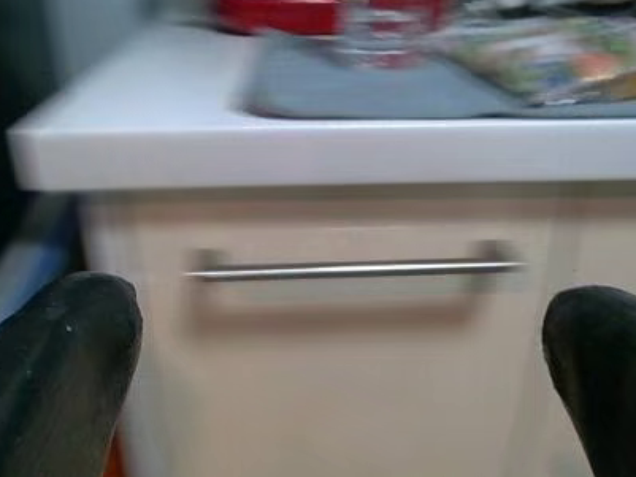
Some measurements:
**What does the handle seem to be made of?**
It seems to be made of metal.

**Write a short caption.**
A gripper faces a cream cabinet with a metal bar handle beneath a white countertop.

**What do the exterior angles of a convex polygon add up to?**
Taking one at each vertex, they add up to 360 degrees.

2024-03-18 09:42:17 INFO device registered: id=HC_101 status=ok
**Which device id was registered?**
HC_101

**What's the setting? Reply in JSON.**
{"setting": "kitchen"}

**What's the z-distance of the spot at [593, 86] from the camera? Tell me briefly.**
Roughly 40.9 cm.

